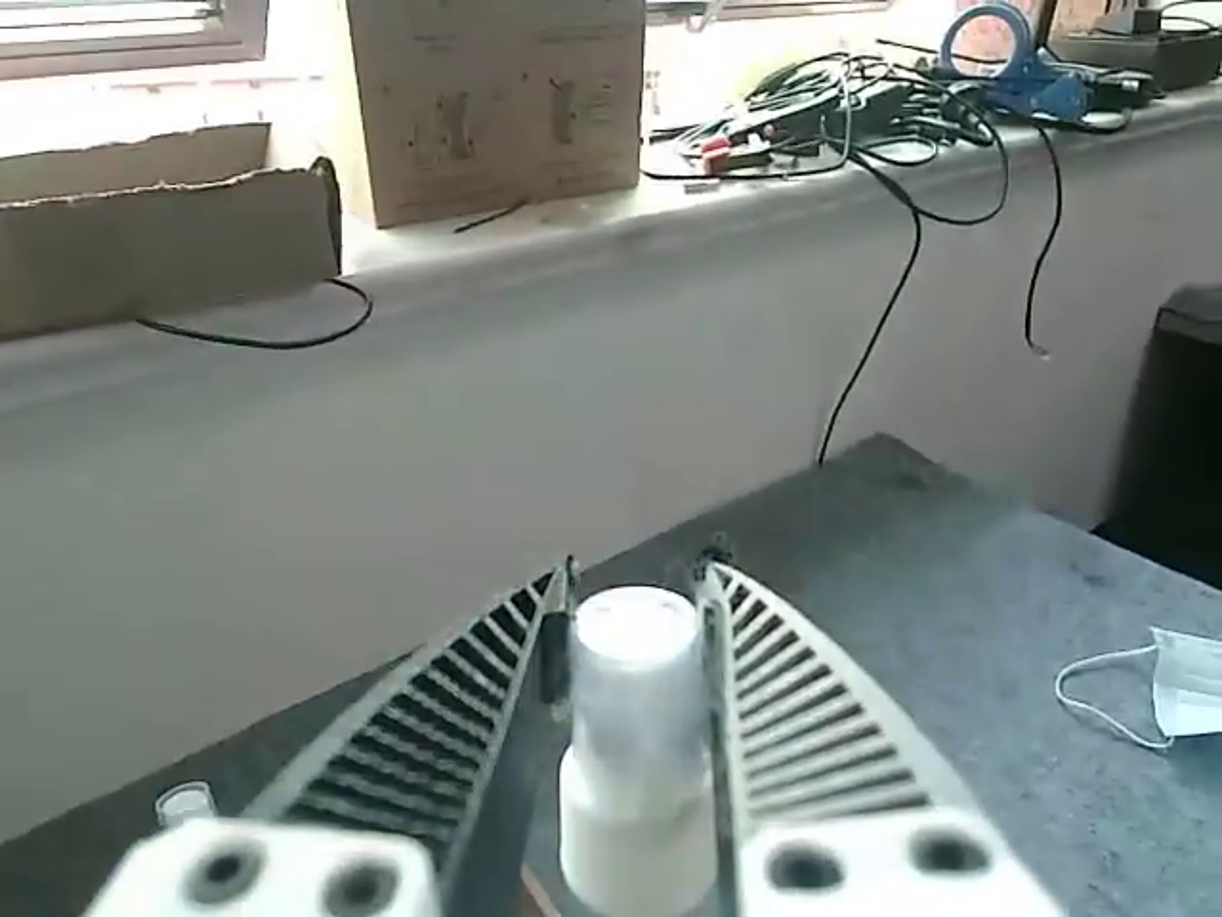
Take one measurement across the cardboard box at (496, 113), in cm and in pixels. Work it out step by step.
Physical size ≈ 18.1 cm
Edges: (337, 113), (638, 113)
Size in the image = 638 − 337 = 301 px
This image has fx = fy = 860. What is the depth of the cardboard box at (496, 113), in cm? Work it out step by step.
Distance = focal length × physical size ÷ size in the image = 860 × 18.1 ÷ 301 = 51.7 cm
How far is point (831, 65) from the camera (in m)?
0.707
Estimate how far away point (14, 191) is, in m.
0.408
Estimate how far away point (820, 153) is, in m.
0.625
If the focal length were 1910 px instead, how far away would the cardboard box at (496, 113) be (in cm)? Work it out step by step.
Distance = focal length × physical size ÷ size in the image = 1910 × 18.1 ÷ 301 = 114.9 cm
